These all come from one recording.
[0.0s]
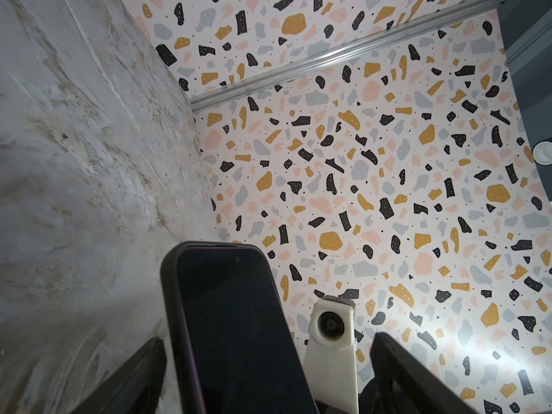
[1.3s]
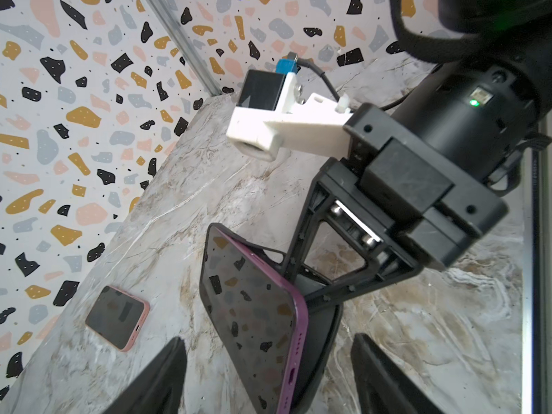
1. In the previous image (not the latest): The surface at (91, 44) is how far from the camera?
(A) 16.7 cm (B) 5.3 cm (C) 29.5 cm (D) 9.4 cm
(C) 29.5 cm
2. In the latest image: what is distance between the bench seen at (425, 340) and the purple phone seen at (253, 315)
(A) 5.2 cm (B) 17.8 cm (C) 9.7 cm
(B) 17.8 cm
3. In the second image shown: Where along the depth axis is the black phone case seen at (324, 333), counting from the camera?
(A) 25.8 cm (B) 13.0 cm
(B) 13.0 cm
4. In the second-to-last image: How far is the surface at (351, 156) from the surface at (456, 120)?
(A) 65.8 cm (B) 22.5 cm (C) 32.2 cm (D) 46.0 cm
(C) 32.2 cm
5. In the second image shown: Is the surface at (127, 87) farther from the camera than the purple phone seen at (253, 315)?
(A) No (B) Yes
(B) Yes
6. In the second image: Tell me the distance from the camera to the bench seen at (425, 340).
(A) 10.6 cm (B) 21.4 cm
(B) 21.4 cm
